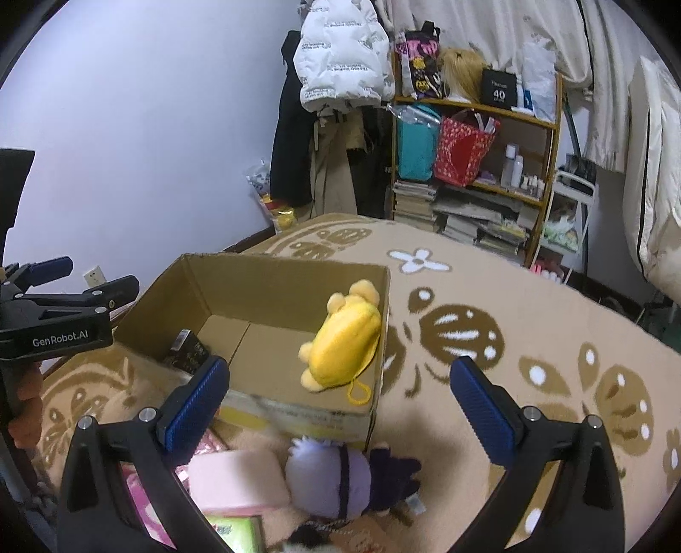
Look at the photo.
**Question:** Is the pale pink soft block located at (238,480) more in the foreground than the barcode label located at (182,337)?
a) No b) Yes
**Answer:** b

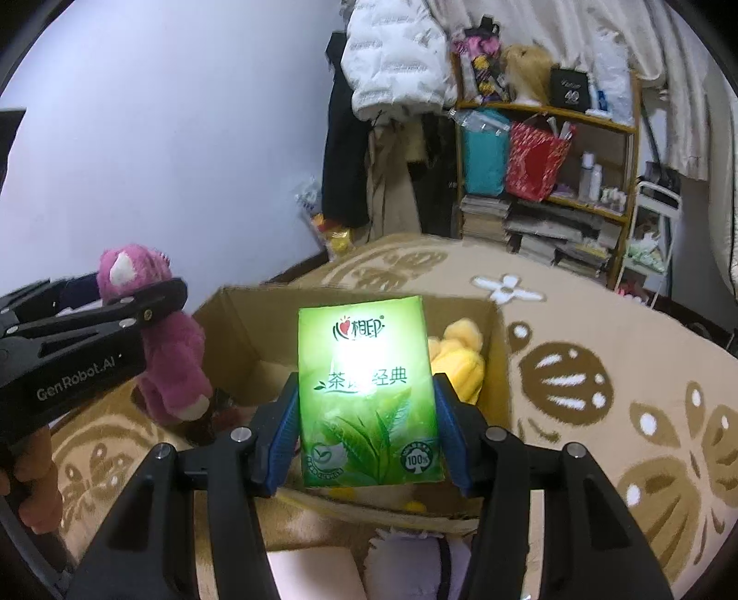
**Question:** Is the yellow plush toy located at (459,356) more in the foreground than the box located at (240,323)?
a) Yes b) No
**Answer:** a

